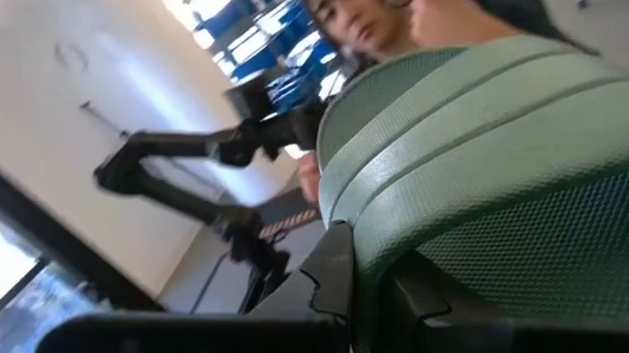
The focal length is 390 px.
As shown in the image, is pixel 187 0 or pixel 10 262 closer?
pixel 10 262

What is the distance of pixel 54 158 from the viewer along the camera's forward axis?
2.749m

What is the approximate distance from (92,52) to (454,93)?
11.160 ft

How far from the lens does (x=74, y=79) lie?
290.7cm

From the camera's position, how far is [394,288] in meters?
0.070

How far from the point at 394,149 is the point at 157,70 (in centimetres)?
328.3

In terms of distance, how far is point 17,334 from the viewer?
246.0 cm

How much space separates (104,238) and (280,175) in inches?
58.73

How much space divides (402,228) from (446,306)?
2.2cm

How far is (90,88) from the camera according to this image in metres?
2.954

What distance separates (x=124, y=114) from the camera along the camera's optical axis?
3.077m

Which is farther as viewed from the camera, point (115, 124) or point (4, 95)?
point (115, 124)

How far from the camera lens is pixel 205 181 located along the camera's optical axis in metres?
3.543

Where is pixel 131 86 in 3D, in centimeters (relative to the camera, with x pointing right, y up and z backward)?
(-144.3, 71.4, -303.9)

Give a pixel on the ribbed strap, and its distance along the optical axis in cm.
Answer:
(475, 108), 9.1 cm

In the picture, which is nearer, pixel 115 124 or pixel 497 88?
pixel 497 88

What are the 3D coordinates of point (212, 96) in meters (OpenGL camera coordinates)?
(-0.852, 0.667, -3.221)

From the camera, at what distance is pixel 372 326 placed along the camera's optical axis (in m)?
0.084
